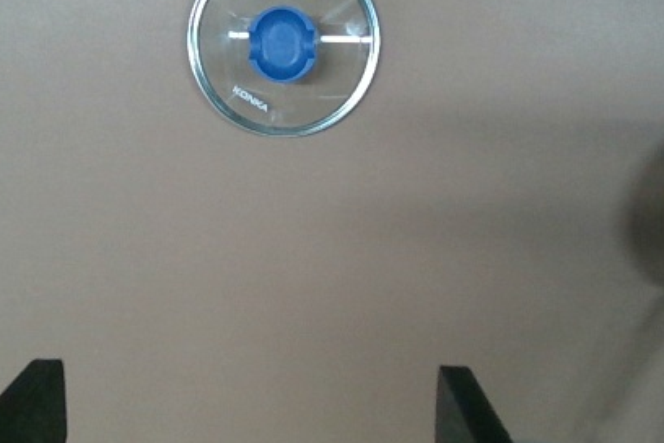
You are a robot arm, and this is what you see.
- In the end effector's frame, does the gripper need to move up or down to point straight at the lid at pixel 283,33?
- up
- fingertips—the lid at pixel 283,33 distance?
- roughly 38.9 cm
